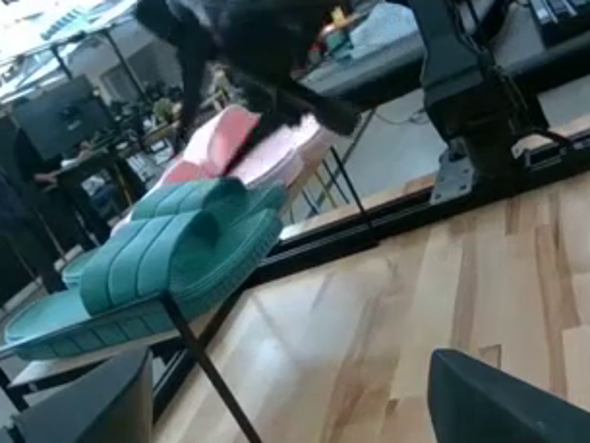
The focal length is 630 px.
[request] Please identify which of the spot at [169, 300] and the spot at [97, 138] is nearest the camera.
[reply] the spot at [169, 300]
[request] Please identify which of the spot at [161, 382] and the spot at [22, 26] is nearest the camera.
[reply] the spot at [161, 382]
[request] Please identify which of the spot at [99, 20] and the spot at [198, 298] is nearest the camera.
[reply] the spot at [198, 298]
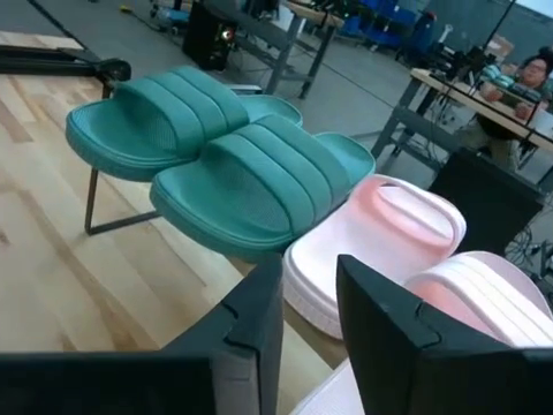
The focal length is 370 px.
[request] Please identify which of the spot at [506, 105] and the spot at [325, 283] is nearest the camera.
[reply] the spot at [325, 283]
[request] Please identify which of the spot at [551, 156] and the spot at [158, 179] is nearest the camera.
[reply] the spot at [158, 179]
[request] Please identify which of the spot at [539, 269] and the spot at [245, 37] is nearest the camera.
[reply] the spot at [539, 269]
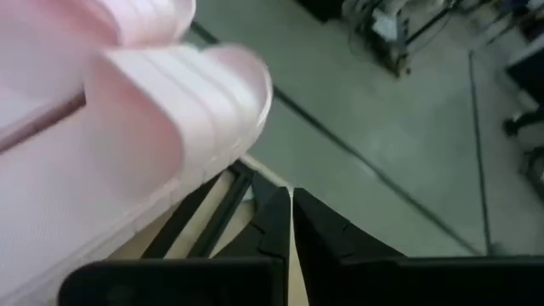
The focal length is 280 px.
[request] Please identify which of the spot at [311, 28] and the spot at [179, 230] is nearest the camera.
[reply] the spot at [179, 230]
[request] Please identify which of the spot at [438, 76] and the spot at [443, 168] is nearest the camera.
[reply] the spot at [443, 168]
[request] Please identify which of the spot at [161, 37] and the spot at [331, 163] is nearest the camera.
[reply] the spot at [161, 37]
